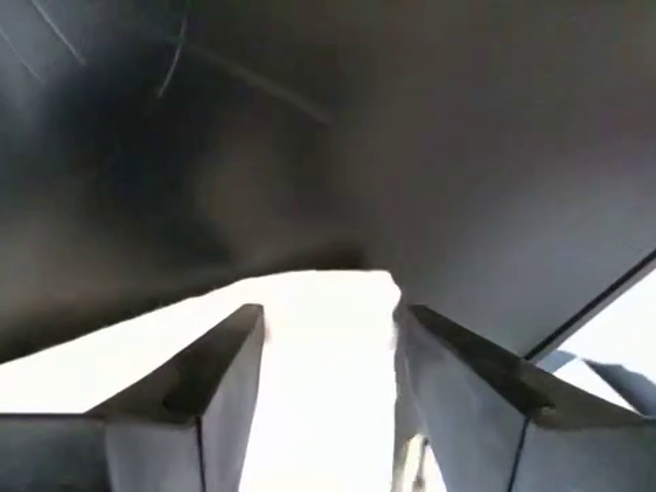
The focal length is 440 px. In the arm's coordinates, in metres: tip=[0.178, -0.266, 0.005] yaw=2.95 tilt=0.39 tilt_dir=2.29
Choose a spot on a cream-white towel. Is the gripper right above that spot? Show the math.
Cream-white towel: pixel (321, 371)
Going straight down, the gripper lands at: (338, 327)
Error right in the picture ~ -0.005 m
Error up in the picture ~ -0.009 m
Picture right, in the arm's axes = (cos(yaw), sin(yaw)) = (cos(2.95), sin(2.95)) = (-0.982, 0.190)
Picture up, in the arm's axes = (-sin(yaw), cos(yaw)) = (-0.190, -0.982)
Move = error right * picture right + error up * picture up = -0.005 * (-0.982, 0.190) + (-0.009) * (-0.190, -0.982) = (0.007, 0.008) m
New position = tip + move = (0.178, -0.266) + (0.007, 0.008) = (0.185, -0.258) m
Distance to move = sqrt(0.007**2 + 0.008**2) = 0.011 m
Lined up (within 0.02 m)? 0.011 < 0.02, so yes
